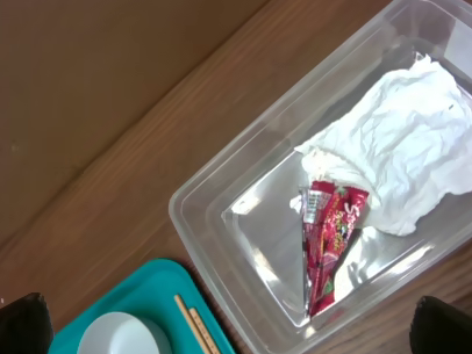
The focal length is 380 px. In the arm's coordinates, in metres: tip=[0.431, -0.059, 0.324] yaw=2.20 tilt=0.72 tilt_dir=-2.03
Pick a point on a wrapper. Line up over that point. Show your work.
Wrapper: pixel (328, 231)
Where the gripper would land: (349, 268)
Error right in the image ≈ -0.013 m
Error up in the image ≈ 0.037 m
Image right, in the arm's axes = (cos(yaw), sin(yaw)) = (cos(2.20), sin(2.20)) = (-0.589, 0.808)
Image up, in the arm's axes = (-sin(yaw), cos(yaw)) = (-0.808, -0.589)
Move = error right × image right + error up × image up = -0.013 × (-0.589, 0.808) + 0.037 × (-0.808, -0.589) = (-0.022, -0.032) m
Goal = tip + move = (0.431, -0.059) + (-0.022, -0.032) = (0.409, -0.091) m
Length of the move = √((-0.022)² + (-0.032)²) = 0.039 m
Already lined up (within 0.02 m)? 0.039 ≥ 0.02, so no
